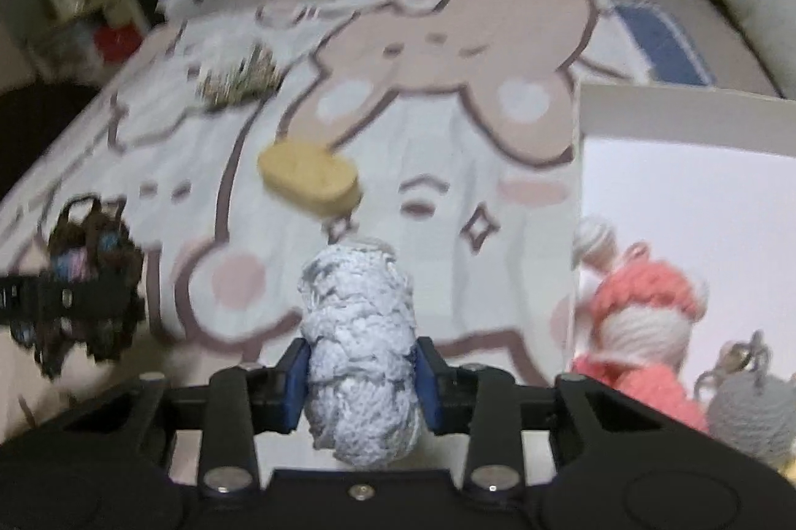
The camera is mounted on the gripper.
If the arm must approach the pouch from the side without crossing over the wooden oval block at (310,178) in the image, should it come from the left or right? Left.
If the image is covered over from the top downward, is the wooden oval block at (310,178) hidden before the pink crochet doll? Yes.
If the image were spun a whole turn in its own plane, would the pouch lie to the left or right of the pink crochet doll? Left.
With a horizontal ruler's zero at the left edge of the photo, which has the smaller reading, the wooden oval block at (310,178) or the pink crochet doll? The wooden oval block.
If you cropped rows off the top of the photo one at a time, which of the wooden oval block at (310,178) or the pink crochet doll would disappear first? The wooden oval block.
